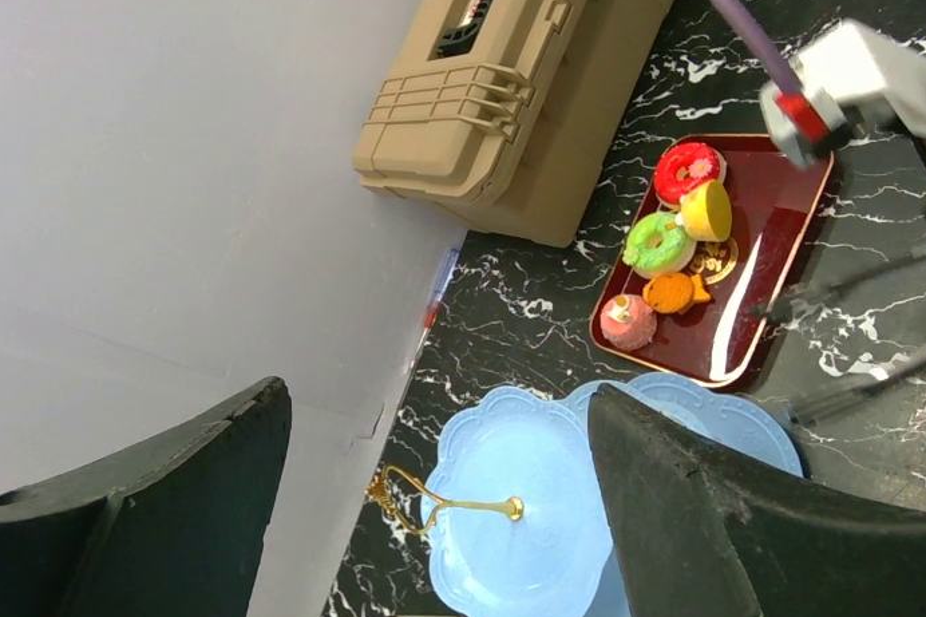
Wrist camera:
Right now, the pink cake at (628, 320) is 449 millimetres from the gripper tips.
